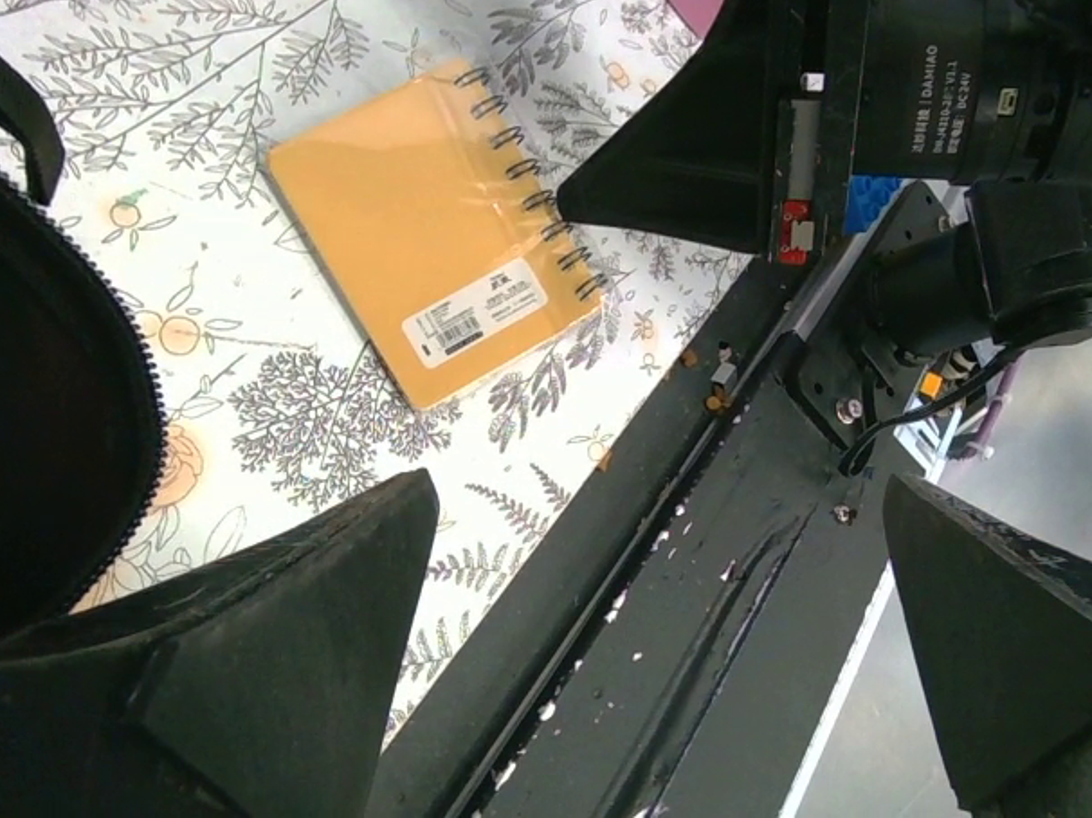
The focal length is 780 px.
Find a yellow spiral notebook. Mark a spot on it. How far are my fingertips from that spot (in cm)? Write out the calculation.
Where the fingertips would meet: at (652, 492), depth ≈ 14.9 cm
Yellow spiral notebook: at (418, 200), depth ≈ 27.5 cm
Ahead = object depth - fingertip depth = 27.5 - 14.9 = 12.6 cm
Right of the fingertips ≈ -8.5 cm
Down from the fingertips ≈ -8.7 cm
Distance = √(ahead² + right² + down²) = √(12.6² + (-8.5)² + (-8.7)²) = 17.5 cm
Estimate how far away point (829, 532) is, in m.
0.389
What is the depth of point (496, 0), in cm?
34.9
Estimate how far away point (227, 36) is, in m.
0.277
